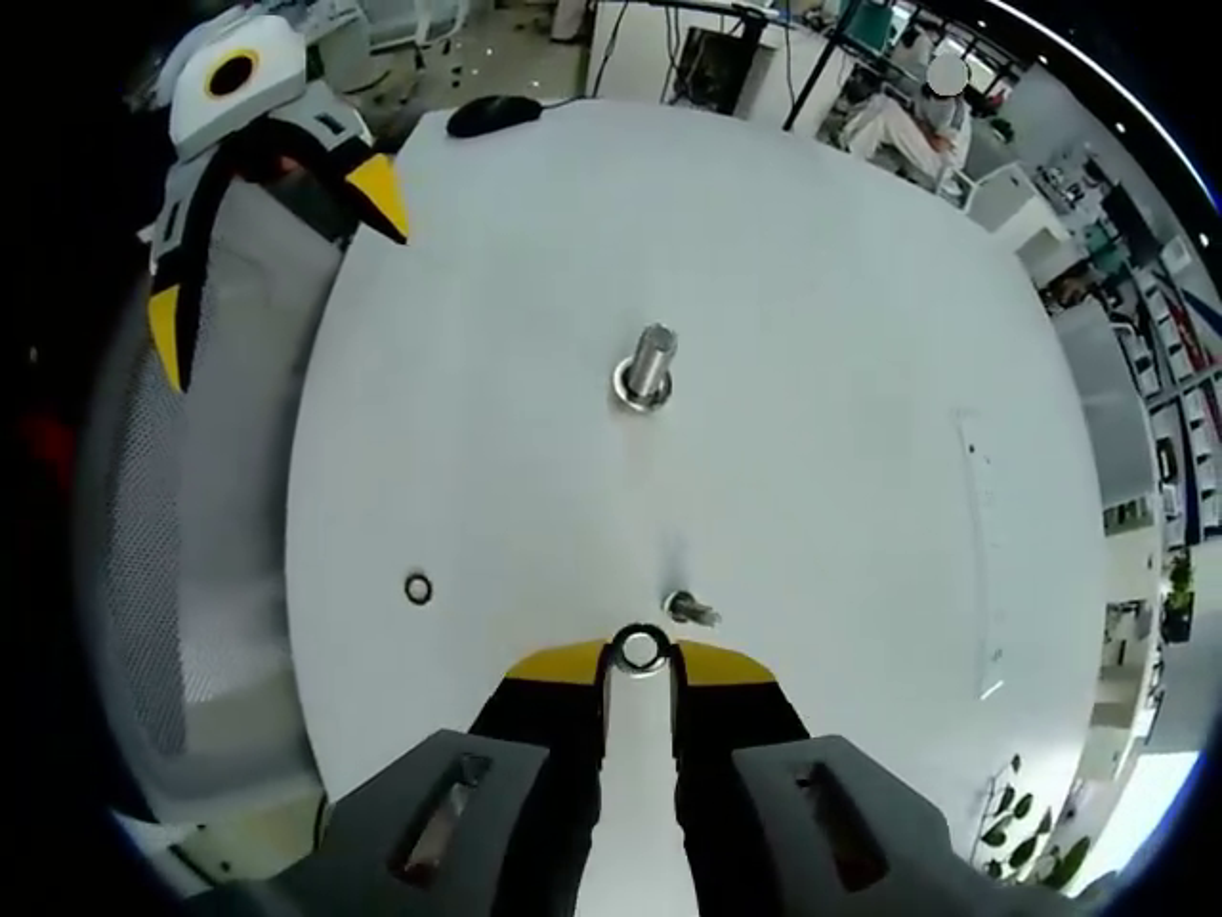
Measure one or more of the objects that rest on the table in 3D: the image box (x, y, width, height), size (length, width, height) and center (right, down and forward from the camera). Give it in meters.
metal bolt: [663, 590, 59, 37]; [0.014, 0.014, 0.051]; [0.037, 0.076, 0.194] m
metal bolt: [613, 325, 65, 88]; [0.033, 0.023, 0.065]; [0.018, -0.046, 0.218] m

